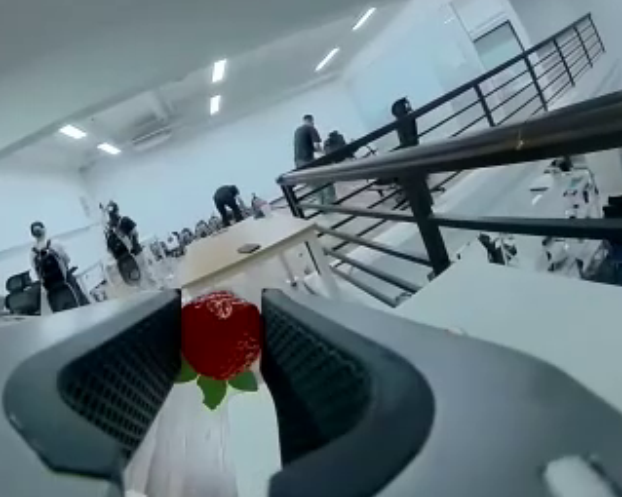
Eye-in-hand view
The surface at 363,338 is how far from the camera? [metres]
0.08 meters
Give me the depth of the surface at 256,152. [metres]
5.36 meters
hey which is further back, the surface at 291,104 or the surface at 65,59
the surface at 291,104
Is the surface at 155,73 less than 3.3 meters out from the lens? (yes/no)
yes
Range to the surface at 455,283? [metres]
0.66 meters
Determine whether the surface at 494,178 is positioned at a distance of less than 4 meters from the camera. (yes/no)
yes
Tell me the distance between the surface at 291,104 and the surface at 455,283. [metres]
5.45 meters
